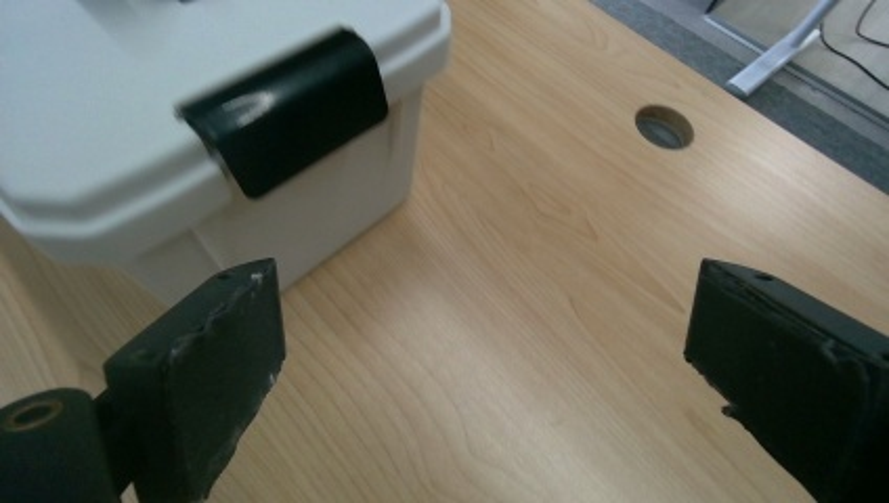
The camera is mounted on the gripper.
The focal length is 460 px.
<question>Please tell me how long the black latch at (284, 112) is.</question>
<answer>2.8 in</answer>
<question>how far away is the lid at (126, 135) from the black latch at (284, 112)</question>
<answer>1.9 in</answer>
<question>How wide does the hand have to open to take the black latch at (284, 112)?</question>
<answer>1.5 in</answer>
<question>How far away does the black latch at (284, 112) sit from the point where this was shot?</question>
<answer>6.2 in</answer>
